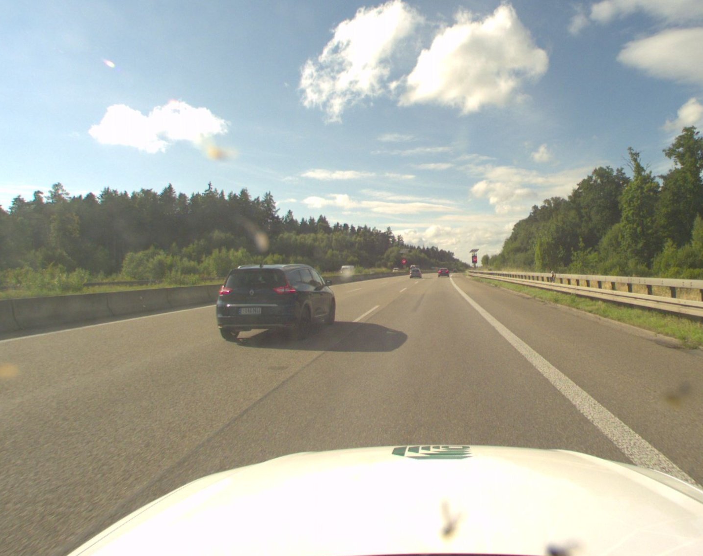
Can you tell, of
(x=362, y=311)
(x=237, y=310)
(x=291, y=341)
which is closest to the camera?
(x=237, y=310)

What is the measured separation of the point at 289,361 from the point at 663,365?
593 centimetres

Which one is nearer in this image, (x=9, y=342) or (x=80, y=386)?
(x=80, y=386)

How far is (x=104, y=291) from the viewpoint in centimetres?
1750

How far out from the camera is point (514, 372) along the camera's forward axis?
6.61m

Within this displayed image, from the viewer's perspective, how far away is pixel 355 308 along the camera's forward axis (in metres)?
18.6

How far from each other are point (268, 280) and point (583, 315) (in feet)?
34.6

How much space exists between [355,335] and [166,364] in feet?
13.5

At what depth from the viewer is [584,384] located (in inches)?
227

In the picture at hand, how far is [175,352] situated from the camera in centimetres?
942

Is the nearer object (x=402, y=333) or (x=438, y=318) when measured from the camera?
(x=402, y=333)

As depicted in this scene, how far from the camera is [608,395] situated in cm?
518

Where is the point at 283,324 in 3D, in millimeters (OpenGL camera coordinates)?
(-1128, -816, -8843)

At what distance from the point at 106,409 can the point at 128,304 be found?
44.2ft

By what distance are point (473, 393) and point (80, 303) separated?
1421 centimetres

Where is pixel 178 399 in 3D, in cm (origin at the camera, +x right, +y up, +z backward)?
(-198, -142, -609)

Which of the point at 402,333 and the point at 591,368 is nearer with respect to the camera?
the point at 591,368

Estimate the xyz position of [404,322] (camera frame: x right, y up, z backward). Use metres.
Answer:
(1.59, -1.25, -13.49)

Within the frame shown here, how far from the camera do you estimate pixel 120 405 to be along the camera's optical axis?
592 cm

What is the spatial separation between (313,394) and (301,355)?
8.85 ft

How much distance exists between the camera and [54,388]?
709 centimetres

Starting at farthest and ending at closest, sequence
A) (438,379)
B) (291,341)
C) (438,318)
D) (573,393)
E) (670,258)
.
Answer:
(670,258)
(438,318)
(291,341)
(438,379)
(573,393)

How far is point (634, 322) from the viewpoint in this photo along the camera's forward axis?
11069 mm
